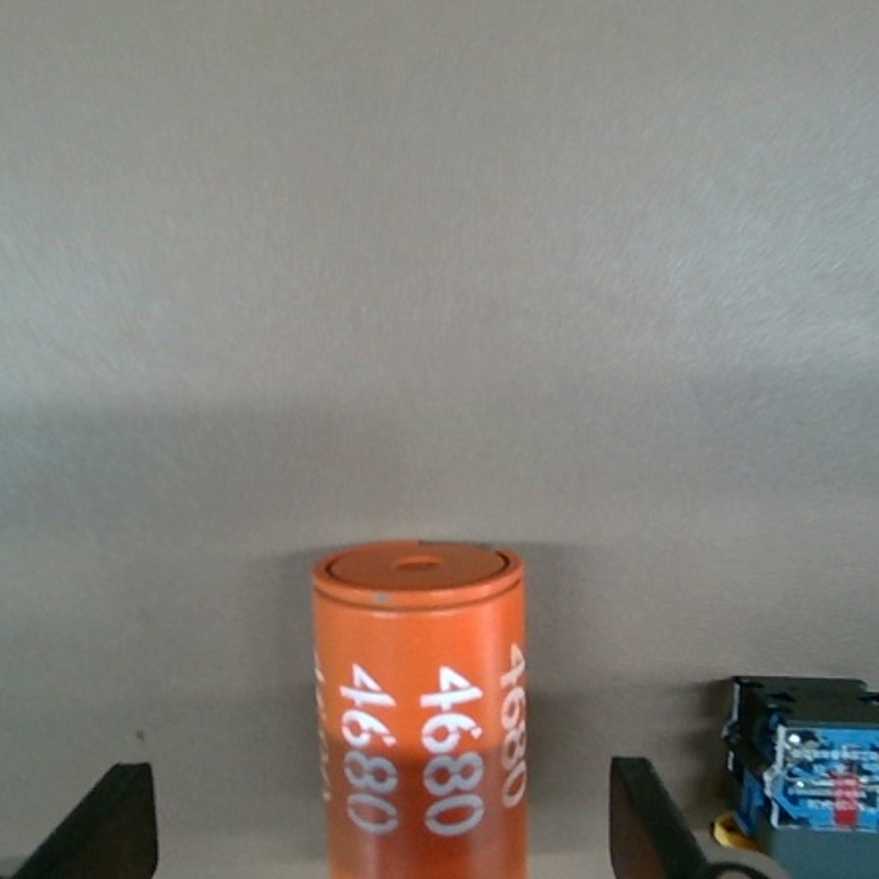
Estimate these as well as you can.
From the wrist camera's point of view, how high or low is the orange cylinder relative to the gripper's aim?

Up: 1.0 cm.

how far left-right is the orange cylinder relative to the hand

Right: 0.7 cm.

